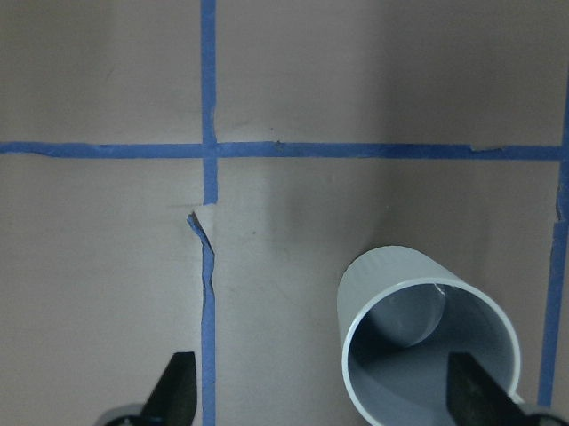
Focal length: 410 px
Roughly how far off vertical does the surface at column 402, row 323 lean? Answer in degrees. 88°
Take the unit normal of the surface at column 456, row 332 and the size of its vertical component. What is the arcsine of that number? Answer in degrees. 1°
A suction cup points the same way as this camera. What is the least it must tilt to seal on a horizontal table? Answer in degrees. 7°
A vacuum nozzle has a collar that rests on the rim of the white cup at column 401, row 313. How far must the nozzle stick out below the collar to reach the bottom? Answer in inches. 3.7 inches
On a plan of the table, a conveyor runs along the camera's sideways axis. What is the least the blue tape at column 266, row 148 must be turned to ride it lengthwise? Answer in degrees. 1°
